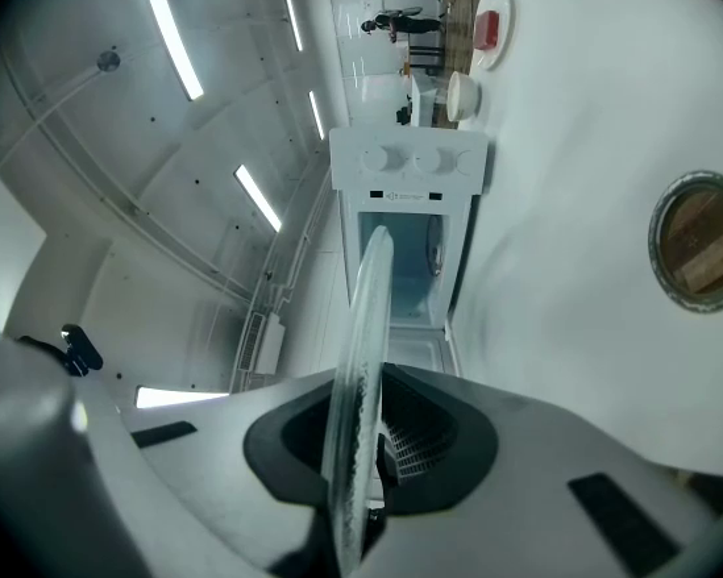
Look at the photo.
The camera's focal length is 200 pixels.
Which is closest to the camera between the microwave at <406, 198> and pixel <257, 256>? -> The microwave at <406, 198>
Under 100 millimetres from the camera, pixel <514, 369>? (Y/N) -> N
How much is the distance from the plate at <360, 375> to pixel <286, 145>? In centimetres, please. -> 511.2 centimetres
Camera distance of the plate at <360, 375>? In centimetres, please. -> 9.1 centimetres
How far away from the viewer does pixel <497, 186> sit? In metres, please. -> 0.229 metres
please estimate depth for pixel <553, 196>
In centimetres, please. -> 12.5 centimetres
